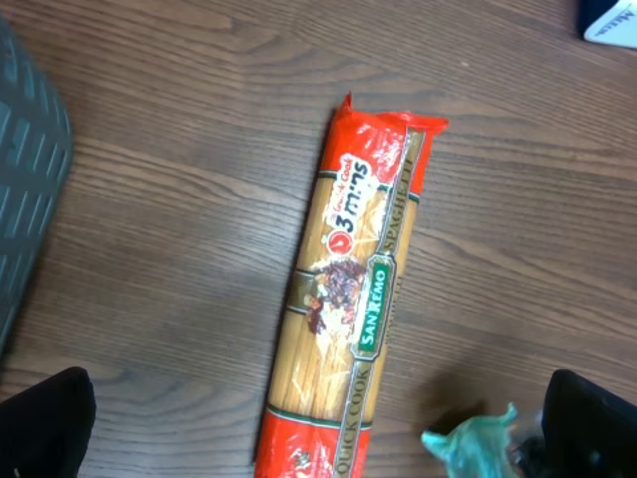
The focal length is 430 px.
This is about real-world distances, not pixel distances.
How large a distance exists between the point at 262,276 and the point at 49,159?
16.5cm

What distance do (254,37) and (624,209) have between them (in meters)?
0.37

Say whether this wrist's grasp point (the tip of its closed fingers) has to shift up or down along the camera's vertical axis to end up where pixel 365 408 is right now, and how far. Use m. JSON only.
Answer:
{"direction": "down", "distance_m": 0.095}

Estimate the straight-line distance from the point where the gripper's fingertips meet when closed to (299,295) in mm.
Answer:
229

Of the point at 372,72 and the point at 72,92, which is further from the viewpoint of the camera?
the point at 372,72

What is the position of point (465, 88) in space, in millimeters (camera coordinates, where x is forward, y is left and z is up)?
(376, -128, 131)

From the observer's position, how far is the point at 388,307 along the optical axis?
33.1 centimetres

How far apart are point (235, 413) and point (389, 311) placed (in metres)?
0.14

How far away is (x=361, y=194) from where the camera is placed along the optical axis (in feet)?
1.05

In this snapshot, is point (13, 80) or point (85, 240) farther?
point (85, 240)

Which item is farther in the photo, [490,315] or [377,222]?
[490,315]

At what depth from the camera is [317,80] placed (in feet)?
1.15

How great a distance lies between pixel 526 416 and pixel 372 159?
26.8cm

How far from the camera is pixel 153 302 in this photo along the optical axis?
0.33m

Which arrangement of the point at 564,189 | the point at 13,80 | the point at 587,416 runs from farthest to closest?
the point at 564,189 → the point at 13,80 → the point at 587,416

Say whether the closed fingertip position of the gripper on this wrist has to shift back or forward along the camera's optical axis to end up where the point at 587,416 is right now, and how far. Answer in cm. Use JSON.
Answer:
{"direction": "back", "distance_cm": 1.9}

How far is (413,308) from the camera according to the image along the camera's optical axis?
14.39 inches

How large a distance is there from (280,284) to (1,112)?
0.21 metres

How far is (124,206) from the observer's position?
32.3 cm

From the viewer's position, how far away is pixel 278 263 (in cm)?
34.4

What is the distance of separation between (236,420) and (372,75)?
0.30m

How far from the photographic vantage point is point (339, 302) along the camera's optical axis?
1.047ft

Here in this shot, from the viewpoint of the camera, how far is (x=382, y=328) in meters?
0.33

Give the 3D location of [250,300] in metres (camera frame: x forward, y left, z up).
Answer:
(0.340, 0.054, -0.049)

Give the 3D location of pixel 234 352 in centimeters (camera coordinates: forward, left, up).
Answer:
(33.8, 6.6, -8.9)

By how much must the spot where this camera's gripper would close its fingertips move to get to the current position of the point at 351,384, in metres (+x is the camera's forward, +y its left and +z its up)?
(0.226, -0.026, -0.074)

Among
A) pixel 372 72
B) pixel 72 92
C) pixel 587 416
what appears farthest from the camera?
pixel 372 72
